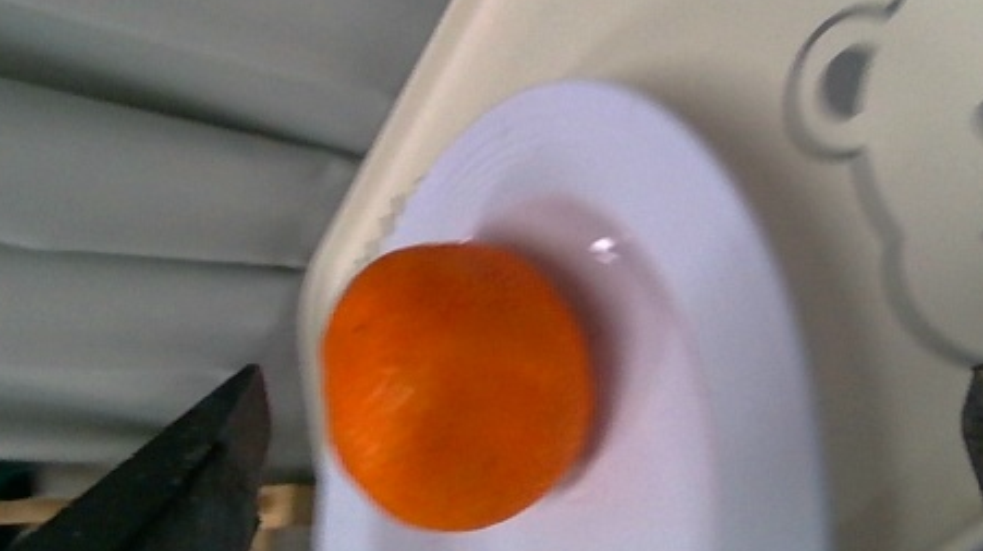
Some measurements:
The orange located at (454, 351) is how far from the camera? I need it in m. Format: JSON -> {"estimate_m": 0.201}
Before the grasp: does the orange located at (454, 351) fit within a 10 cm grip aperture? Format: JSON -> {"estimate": true}
